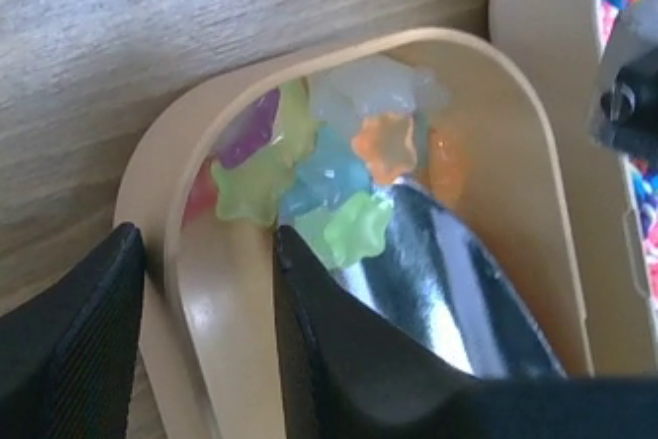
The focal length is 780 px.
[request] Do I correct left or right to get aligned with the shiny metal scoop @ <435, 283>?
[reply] right
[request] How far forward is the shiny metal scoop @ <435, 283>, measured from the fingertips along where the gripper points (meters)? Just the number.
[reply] 0.014
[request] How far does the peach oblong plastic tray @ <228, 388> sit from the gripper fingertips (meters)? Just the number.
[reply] 0.062
